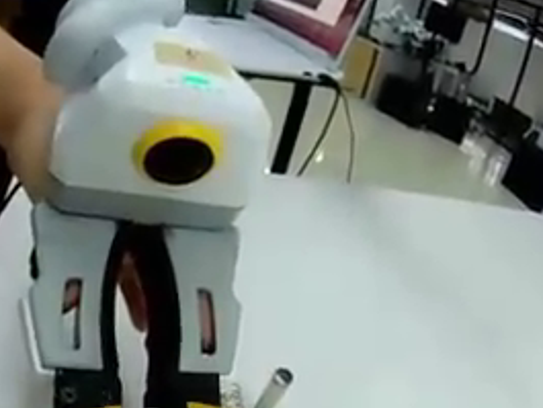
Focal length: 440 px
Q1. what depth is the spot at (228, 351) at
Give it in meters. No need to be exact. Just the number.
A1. 0.16

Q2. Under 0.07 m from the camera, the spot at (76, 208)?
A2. no

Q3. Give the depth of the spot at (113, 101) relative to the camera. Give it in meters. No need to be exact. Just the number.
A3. 0.12

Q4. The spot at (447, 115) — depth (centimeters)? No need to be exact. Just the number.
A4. 499

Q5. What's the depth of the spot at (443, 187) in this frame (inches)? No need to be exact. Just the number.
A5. 143

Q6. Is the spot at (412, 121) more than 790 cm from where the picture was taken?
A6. no

